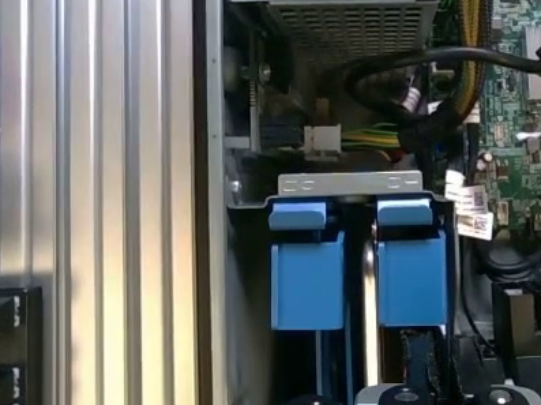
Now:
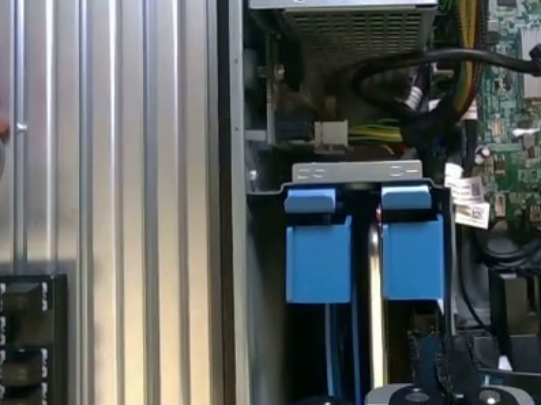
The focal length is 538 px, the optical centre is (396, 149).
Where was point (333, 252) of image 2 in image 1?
[323, 273]
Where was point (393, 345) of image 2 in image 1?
[390, 375]
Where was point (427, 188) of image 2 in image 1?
[428, 202]
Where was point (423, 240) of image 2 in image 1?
[423, 259]
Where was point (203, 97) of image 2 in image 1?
[188, 98]
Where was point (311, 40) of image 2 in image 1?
[300, 37]
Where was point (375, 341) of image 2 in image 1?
[370, 371]
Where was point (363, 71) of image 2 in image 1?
[357, 71]
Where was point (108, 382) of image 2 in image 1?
[86, 401]
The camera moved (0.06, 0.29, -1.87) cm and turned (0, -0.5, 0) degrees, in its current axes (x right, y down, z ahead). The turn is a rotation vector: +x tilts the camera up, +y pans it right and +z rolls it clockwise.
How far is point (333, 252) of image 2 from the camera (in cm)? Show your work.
Same point in image 1: (323, 273)
Lens distortion: small
Without the rotation = (323, 273) rotated by (0, 0.5, 0) degrees = (328, 273)
Parallax in y = 273 - 252 = 21 px
Pixels from centre = 273 - 149 = 124 px
Depth = (focal length * move down - pixels from centre * move ahead) / parallax = (538 * 0.29 - 124 * (-1.87)) / 21 = (156.02 - (-231.88)) / 21 = 387.9 / 21 = 18.5 cm
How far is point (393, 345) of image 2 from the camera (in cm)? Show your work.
Same point in image 1: (390, 375)
Lens distortion: small
Without the rotation = (390, 375) rotated by (0, 0.5, 0) degrees = (395, 375)
Parallax in y = 375 - 345 = 30 px
Pixels from centre = 375 - 149 = 226 px
Depth = (focal length * move down - pixels from centre * move ahead) / parallax = (538 * 0.29 - 226 * (-1.87)) / 30 = (156.02 - (-422.62)) / 30 = 578.64 / 30 = 19.3 cm
